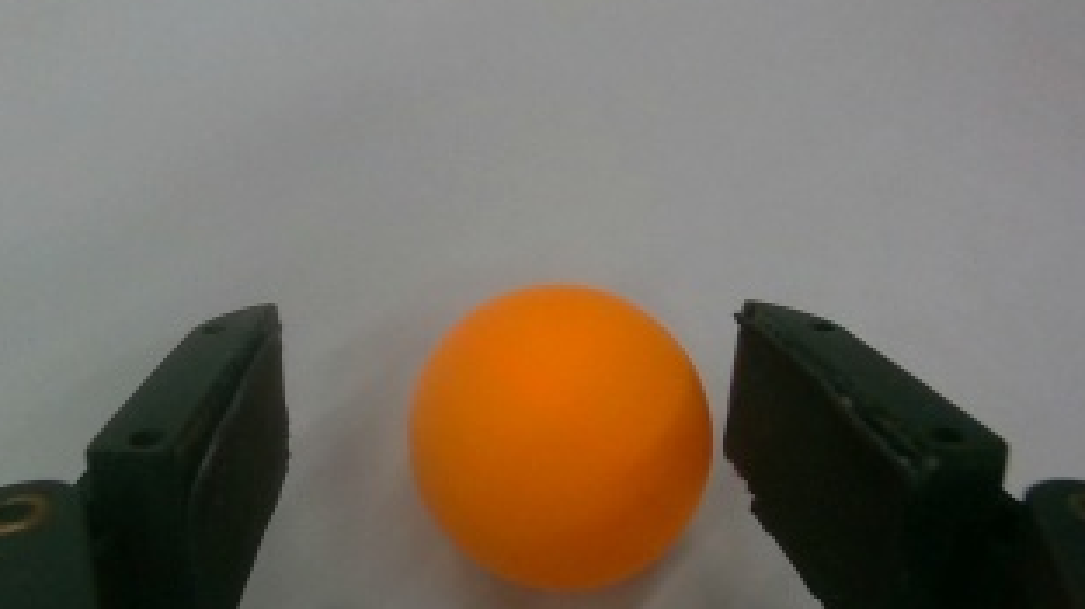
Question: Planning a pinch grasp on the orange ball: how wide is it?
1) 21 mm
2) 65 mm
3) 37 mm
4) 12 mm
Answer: 3

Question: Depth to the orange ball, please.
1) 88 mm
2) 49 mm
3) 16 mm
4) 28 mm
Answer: 1

